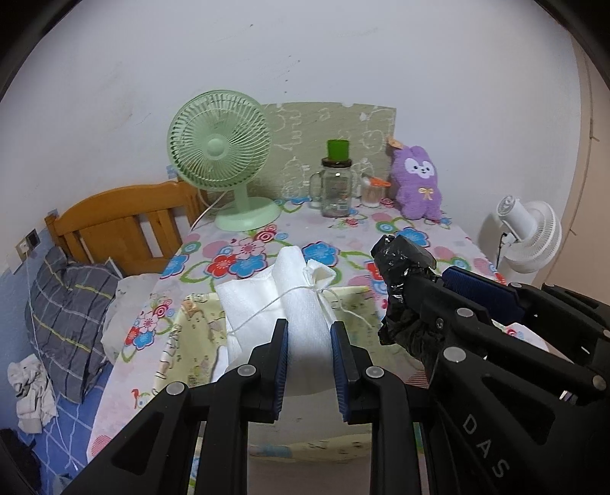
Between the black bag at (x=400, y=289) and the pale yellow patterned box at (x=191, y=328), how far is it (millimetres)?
201 millimetres

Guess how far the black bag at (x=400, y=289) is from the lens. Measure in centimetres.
12.2 centimetres

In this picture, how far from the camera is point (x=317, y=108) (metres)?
0.521 metres

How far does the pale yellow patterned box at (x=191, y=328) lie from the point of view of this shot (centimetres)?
21.5 centimetres

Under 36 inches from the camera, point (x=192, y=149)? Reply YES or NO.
YES

